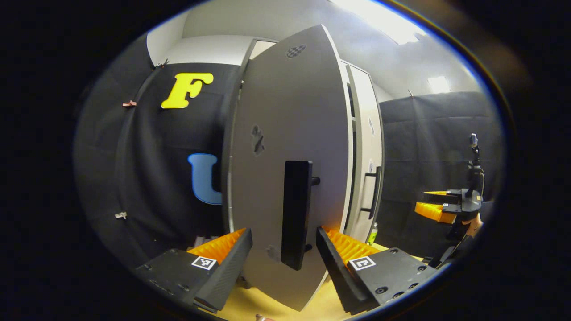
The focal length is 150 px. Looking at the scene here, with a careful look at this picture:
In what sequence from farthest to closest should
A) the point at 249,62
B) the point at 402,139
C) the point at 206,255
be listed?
the point at 402,139 → the point at 249,62 → the point at 206,255

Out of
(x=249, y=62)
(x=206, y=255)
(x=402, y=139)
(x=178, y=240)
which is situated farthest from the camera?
(x=402, y=139)

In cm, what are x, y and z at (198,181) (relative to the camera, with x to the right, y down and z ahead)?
(-50.9, 12.7, 72.5)

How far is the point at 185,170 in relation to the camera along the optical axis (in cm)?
67.9

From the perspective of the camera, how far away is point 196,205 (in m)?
0.704

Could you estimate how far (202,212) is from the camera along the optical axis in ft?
2.356

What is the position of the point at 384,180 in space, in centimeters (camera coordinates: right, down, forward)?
(91.1, 18.8, 106.7)

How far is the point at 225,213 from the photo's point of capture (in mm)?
334

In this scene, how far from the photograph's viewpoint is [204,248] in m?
0.082

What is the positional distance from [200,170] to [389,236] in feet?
5.392

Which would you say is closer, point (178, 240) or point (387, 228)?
point (178, 240)

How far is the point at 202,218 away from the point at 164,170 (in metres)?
0.405

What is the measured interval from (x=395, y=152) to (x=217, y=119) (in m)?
1.427

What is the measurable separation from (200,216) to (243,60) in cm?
92.8

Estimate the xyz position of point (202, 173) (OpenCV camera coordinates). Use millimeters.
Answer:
(-487, 70, 738)

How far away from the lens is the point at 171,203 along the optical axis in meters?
0.609

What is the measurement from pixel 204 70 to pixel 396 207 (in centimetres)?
199.8

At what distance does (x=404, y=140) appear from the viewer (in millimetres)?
891

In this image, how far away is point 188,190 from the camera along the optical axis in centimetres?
68.2

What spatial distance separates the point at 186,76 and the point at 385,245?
2.287 meters

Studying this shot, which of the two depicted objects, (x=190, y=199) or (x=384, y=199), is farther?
(x=384, y=199)

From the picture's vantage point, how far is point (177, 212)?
626 mm

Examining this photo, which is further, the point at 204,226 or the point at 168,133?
the point at 204,226
